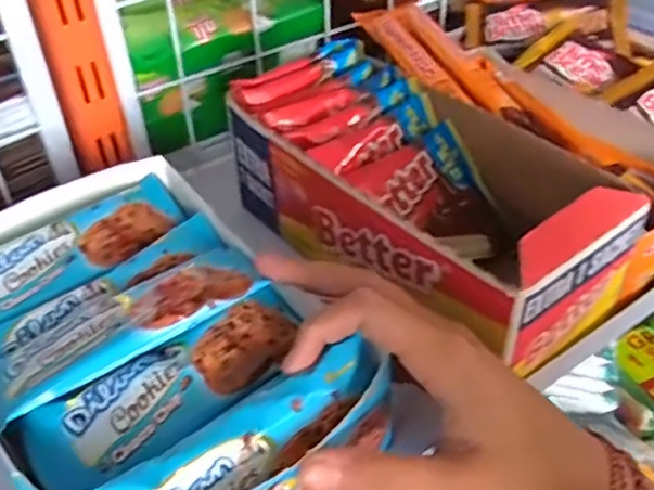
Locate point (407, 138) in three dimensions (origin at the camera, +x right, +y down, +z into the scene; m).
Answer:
(0.049, -0.065, 0.404)

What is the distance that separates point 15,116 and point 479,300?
1.031ft

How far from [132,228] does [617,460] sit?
254mm

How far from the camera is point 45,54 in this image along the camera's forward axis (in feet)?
1.318

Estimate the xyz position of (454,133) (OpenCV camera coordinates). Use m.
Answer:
(0.079, -0.068, 0.409)

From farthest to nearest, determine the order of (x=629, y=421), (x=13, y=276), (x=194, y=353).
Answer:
(x=629, y=421), (x=13, y=276), (x=194, y=353)

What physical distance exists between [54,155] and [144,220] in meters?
0.123

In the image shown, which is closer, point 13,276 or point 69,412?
point 69,412

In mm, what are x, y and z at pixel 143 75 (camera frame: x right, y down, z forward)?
(-125, -116, 453)

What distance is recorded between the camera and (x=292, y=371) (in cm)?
26.6

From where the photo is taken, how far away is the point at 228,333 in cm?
29.0

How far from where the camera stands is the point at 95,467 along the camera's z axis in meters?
0.251

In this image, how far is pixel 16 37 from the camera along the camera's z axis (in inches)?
15.28

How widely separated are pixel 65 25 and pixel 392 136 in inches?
7.86

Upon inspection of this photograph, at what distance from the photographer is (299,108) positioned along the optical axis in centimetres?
40.3

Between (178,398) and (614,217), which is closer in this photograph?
(178,398)

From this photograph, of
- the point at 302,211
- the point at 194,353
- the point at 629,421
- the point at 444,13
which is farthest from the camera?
the point at 629,421

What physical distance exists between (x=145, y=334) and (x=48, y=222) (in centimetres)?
11.3

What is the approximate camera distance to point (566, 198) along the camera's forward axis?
361 millimetres

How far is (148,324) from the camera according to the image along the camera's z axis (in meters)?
0.278

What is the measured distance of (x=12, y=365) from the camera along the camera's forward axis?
27.6 centimetres

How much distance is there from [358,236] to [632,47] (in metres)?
0.301

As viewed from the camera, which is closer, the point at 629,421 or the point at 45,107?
the point at 45,107
